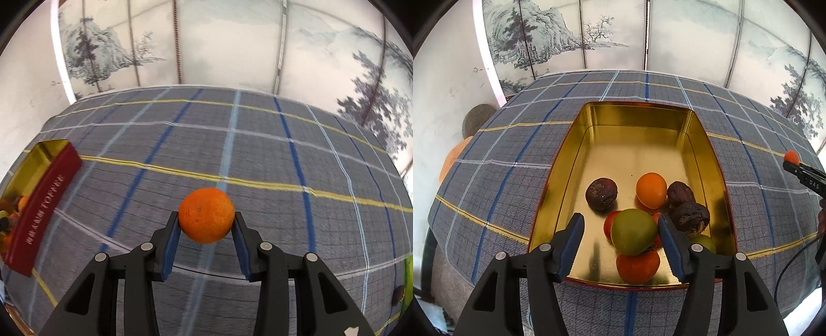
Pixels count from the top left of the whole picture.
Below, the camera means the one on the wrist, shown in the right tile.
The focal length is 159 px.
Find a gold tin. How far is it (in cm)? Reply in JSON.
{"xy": [637, 113], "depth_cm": 23.9}
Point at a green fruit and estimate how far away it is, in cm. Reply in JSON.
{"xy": [634, 231], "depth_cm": 10.3}
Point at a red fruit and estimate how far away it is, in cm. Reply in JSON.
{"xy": [638, 266], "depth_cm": 11.3}
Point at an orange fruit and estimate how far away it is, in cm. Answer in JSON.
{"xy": [650, 190], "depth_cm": 15.8}
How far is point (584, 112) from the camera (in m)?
0.23
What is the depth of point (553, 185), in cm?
15.3
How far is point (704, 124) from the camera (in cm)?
27.9
